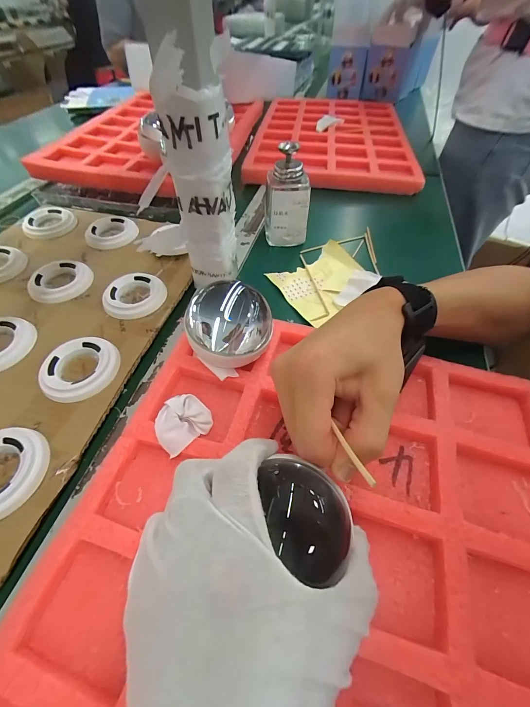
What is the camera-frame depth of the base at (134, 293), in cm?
34.5
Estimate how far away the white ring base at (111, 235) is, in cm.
42.5
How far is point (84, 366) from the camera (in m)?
0.28
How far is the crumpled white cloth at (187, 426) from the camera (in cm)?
23.5
